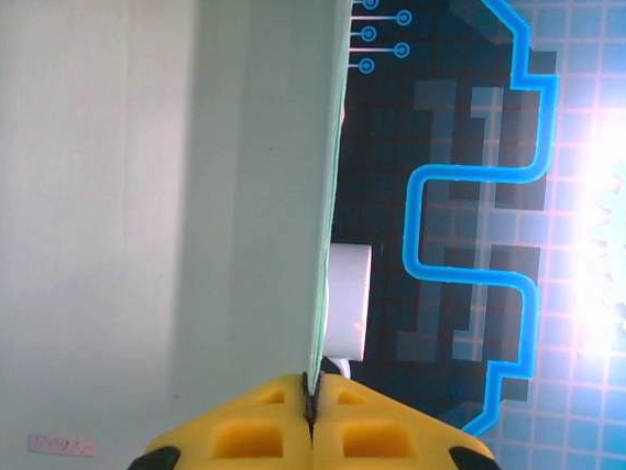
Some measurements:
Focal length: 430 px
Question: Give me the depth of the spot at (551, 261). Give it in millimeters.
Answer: 479 millimeters

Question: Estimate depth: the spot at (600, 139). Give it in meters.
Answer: 0.470 meters

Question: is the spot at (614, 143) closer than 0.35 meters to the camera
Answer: No

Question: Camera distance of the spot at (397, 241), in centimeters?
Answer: 50.2 centimeters

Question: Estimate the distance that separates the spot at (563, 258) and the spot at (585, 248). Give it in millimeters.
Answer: 25 millimeters

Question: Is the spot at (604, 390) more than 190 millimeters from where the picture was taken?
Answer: Yes

